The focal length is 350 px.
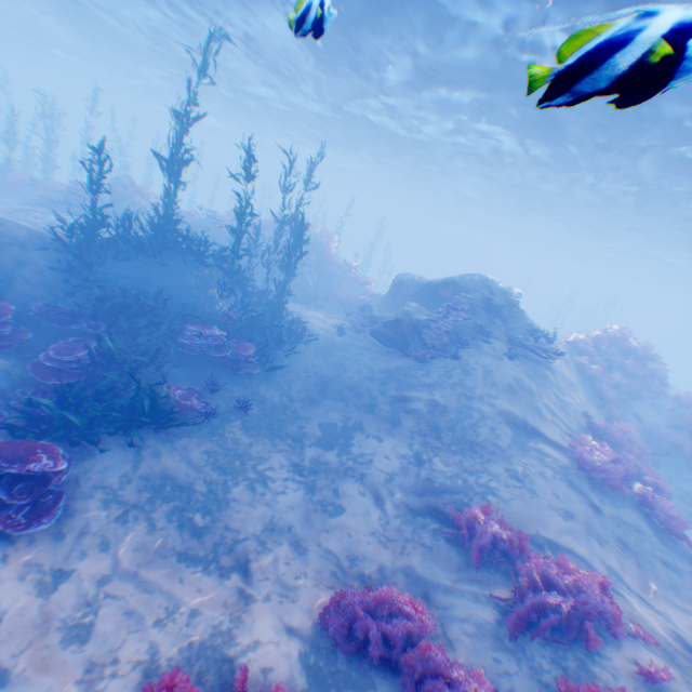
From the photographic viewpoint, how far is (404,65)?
1641 centimetres

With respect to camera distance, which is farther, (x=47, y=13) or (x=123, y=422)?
(x=47, y=13)

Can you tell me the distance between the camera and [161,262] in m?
10.8

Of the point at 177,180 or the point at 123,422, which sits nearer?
the point at 123,422

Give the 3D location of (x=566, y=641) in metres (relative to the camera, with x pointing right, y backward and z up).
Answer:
(3.48, -5.46, -4.67)

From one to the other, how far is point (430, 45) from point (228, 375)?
51.0 ft

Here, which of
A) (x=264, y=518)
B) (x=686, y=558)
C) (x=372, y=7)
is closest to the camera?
(x=264, y=518)

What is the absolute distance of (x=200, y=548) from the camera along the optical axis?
6.46 metres

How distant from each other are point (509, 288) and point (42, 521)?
1538cm

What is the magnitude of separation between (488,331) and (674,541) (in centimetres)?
766

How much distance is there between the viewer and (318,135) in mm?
34031

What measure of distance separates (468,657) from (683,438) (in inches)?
615

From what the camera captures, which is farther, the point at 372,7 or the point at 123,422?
the point at 372,7

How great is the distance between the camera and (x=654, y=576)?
24.7ft

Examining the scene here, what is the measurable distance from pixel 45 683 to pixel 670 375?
88.3 m

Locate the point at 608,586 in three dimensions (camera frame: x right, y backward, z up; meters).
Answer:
(4.71, -6.22, -4.32)

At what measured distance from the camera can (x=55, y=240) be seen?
982 centimetres

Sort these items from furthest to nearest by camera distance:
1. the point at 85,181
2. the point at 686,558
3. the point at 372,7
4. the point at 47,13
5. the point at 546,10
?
1. the point at 85,181
2. the point at 47,13
3. the point at 372,7
4. the point at 546,10
5. the point at 686,558

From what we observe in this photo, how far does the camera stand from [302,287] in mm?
20750

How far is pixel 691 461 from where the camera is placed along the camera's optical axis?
1448cm

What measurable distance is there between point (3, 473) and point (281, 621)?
193 inches

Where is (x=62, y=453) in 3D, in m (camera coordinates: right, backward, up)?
(-5.04, -6.14, -1.91)

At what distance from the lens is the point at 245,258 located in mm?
21141
